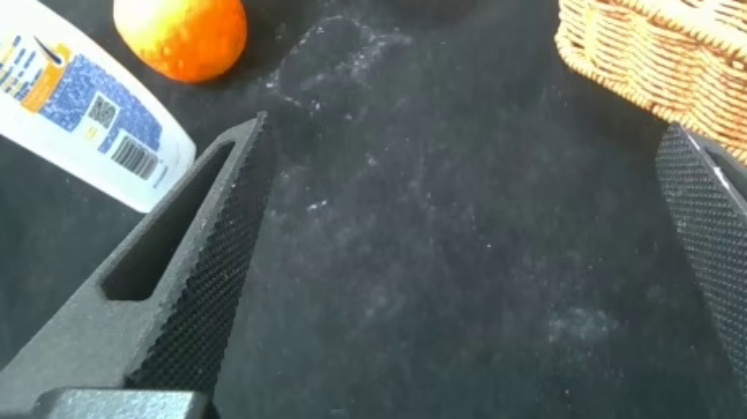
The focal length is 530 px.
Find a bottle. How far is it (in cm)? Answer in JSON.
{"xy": [5, 62], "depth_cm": 21.8}
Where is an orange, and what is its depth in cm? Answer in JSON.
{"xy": [179, 17], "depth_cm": 30.4}
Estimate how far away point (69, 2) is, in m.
0.46
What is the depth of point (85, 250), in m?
0.30
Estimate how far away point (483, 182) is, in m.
0.26
